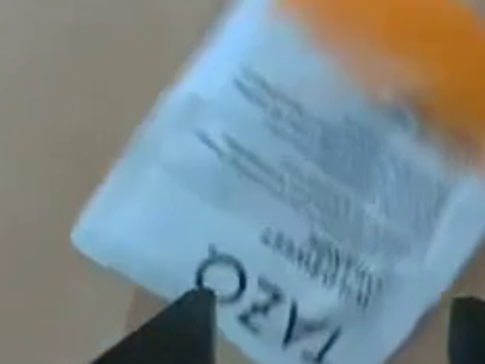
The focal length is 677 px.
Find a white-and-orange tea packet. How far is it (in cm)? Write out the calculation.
Location: (326, 182)
Opposite edges: (189, 62), (474, 254)
Size in the image = sqrt((474 - 189)^2 + (254 - 62)^2) = 344 px
True size: about 6.9 cm
Depth = focal length * true size / size in the image = 677 * 6.9 / 344 = 13.6 cm
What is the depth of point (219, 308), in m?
0.14
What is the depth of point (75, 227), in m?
0.14
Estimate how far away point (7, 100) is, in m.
0.13
